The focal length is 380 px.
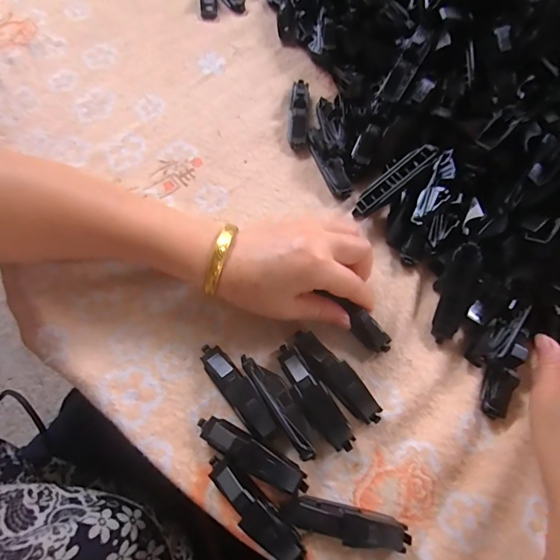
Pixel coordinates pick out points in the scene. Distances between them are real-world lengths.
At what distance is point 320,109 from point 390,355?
0.239 m

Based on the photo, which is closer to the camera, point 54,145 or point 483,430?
point 483,430

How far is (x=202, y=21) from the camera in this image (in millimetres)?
419

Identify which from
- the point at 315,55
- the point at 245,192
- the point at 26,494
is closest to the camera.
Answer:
the point at 26,494

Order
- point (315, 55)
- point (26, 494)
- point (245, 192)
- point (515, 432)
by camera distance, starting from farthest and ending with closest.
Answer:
1. point (315, 55)
2. point (245, 192)
3. point (515, 432)
4. point (26, 494)

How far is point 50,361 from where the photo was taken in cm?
27.8

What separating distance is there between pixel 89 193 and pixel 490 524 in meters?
0.355

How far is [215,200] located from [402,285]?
17.9 centimetres

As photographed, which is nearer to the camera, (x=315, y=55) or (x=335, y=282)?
(x=335, y=282)

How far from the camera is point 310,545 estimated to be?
0.802 feet

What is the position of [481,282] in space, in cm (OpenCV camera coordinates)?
(15.6, 0.2, 29.1)

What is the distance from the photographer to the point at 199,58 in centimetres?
39.3

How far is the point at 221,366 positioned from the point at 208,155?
0.198 meters

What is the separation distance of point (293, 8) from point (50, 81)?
26.2 centimetres

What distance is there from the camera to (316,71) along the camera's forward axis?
15.70 inches

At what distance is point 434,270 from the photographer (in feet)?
1.037

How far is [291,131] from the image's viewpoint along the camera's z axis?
36.0 centimetres

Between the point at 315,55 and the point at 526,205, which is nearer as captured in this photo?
the point at 526,205

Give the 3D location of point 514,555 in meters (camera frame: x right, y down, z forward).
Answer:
(0.154, 0.181, 0.248)

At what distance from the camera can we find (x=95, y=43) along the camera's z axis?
0.392 meters

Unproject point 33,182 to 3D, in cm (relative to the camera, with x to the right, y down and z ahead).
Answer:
(-17.0, -6.7, 26.0)

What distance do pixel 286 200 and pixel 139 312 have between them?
0.516 ft

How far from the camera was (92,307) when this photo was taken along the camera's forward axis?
289 millimetres
